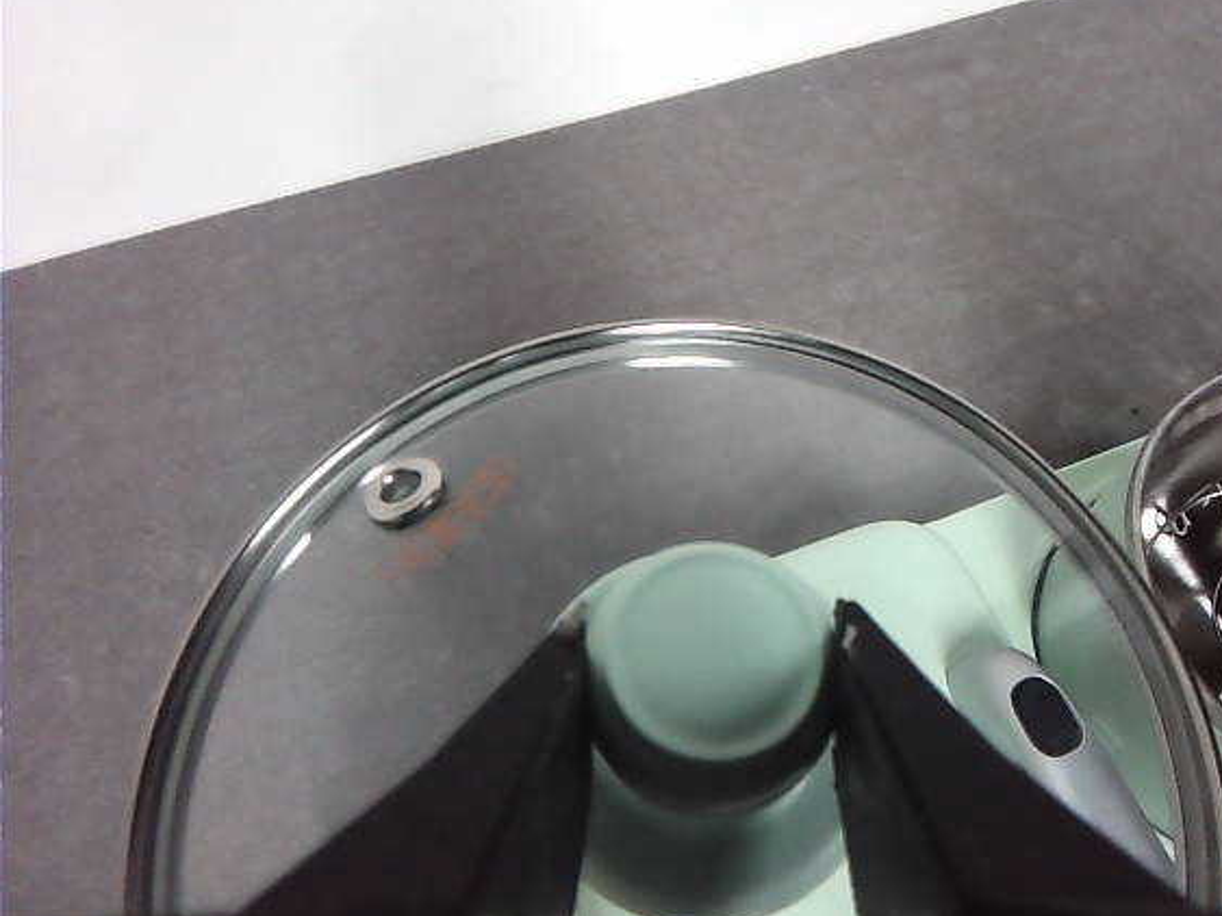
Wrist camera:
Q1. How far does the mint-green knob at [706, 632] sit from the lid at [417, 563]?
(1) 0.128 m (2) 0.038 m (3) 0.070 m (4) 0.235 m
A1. (3)

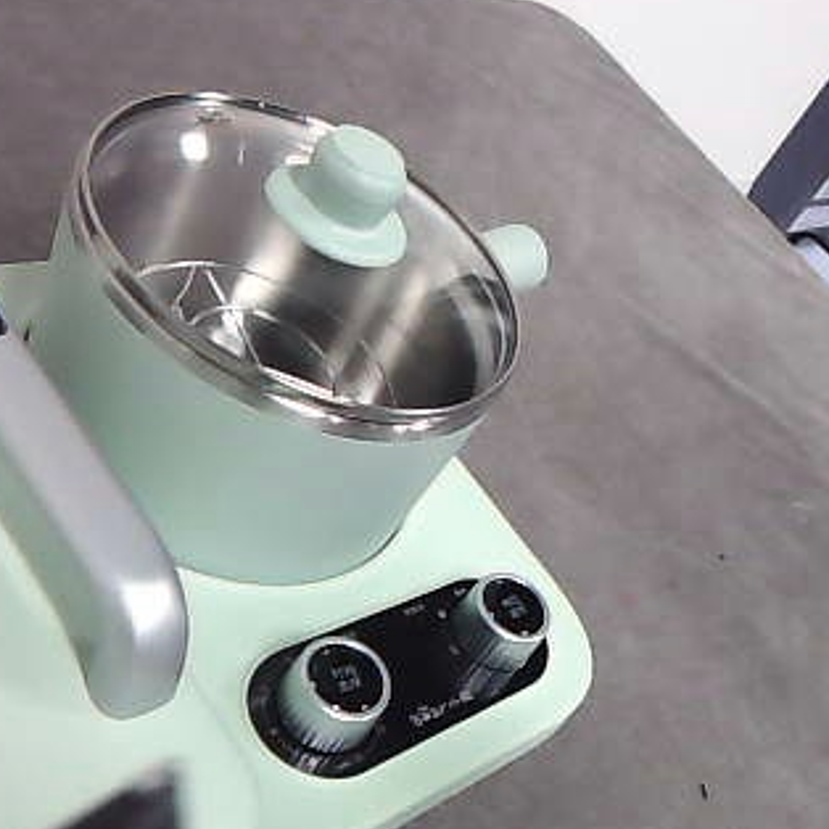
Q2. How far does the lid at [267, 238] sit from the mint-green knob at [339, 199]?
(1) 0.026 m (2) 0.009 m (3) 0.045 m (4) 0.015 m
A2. (3)

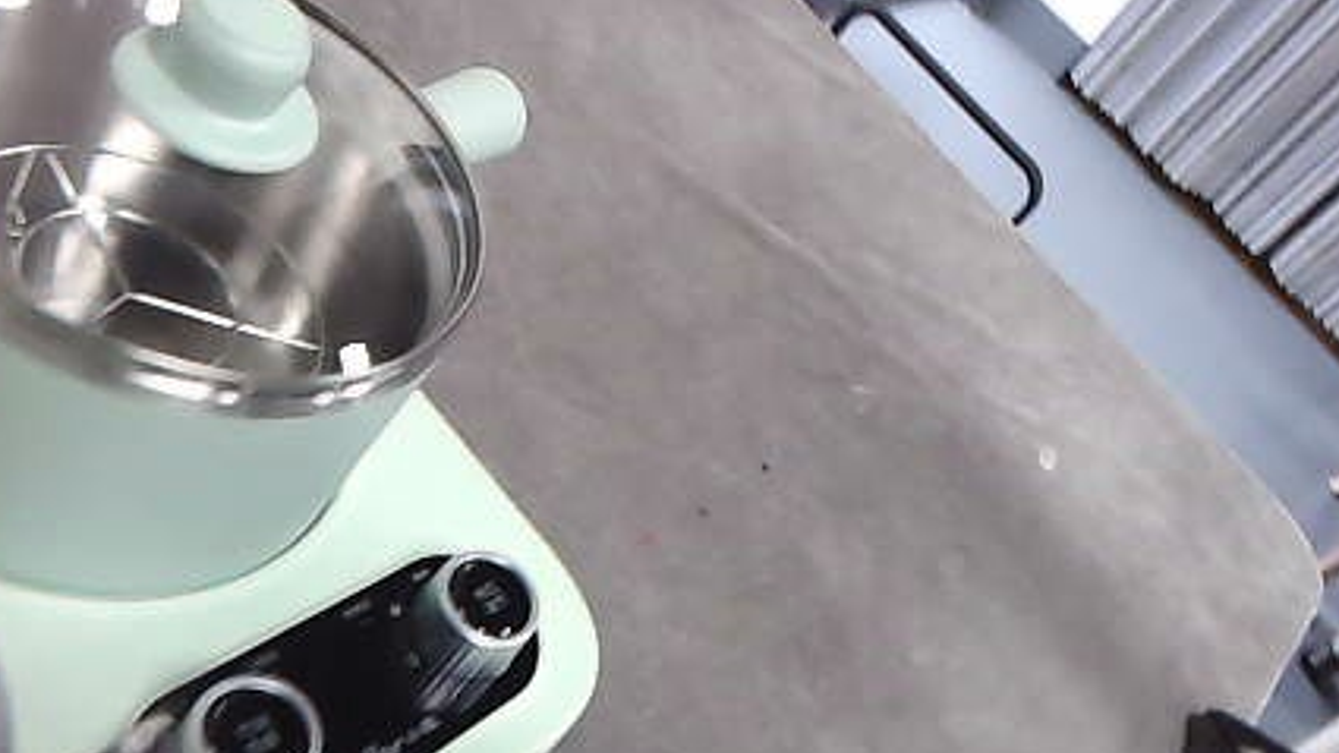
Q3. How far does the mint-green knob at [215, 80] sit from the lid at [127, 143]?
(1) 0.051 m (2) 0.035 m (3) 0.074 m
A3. (2)

